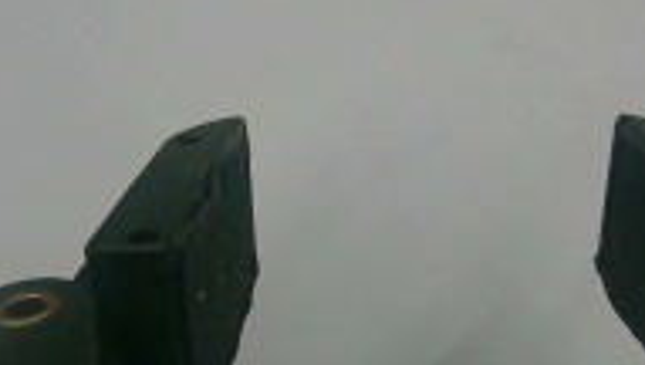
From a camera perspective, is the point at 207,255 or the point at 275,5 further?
the point at 275,5

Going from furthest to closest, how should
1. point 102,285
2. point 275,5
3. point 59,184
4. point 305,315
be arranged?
point 275,5
point 59,184
point 305,315
point 102,285

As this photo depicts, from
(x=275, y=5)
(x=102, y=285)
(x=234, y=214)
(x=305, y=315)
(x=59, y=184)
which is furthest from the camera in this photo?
(x=275, y=5)

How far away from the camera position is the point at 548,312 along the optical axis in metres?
0.142

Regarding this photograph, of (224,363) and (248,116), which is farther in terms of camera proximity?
(248,116)

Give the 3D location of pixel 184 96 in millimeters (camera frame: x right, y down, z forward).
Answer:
(-34, -22, 189)

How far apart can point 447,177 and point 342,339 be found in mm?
46

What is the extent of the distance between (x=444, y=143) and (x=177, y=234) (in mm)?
103

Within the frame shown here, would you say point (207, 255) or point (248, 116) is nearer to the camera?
point (207, 255)

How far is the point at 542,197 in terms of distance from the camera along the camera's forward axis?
0.159m

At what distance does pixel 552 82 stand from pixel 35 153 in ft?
0.418

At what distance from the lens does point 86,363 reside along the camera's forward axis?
6.9 centimetres

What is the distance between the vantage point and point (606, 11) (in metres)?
0.197

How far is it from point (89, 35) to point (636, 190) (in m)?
0.160

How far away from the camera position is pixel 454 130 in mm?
174

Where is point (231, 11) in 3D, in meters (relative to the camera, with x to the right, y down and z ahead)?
(-0.025, -0.048, 0.209)

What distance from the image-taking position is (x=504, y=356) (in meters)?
0.137

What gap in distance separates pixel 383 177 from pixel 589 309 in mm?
54

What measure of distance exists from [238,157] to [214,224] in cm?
1.5

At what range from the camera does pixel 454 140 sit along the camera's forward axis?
0.172m

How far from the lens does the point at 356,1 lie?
0.208m

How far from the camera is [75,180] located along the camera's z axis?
0.174 m

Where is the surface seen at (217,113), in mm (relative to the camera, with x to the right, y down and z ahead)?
(-25, -17, 184)
